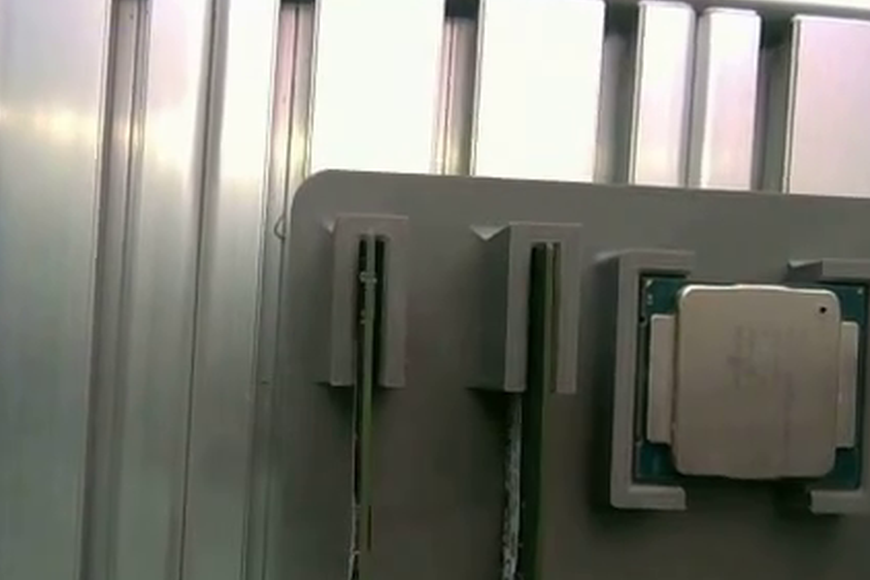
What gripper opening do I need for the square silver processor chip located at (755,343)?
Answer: 3.8 cm
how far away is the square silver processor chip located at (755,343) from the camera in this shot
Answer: 18.1 cm
